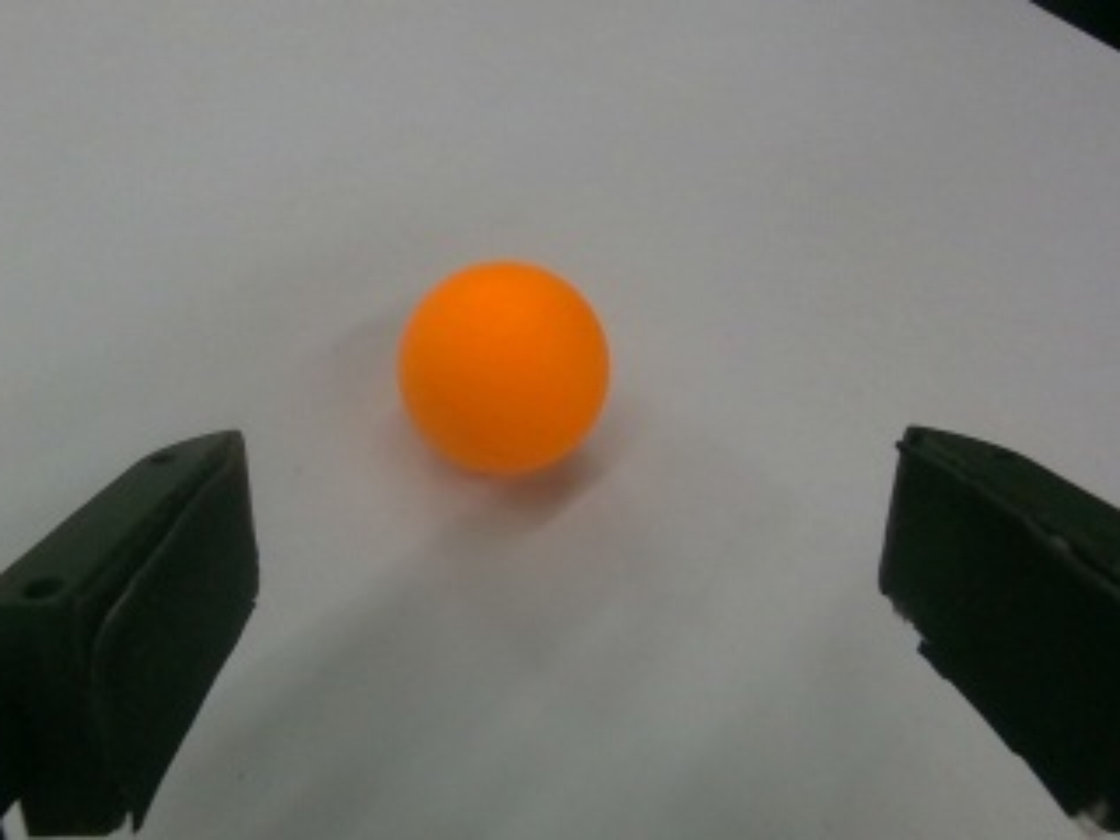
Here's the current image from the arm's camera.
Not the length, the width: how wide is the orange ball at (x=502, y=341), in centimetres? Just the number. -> 3.7
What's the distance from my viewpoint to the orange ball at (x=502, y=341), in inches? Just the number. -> 5.1
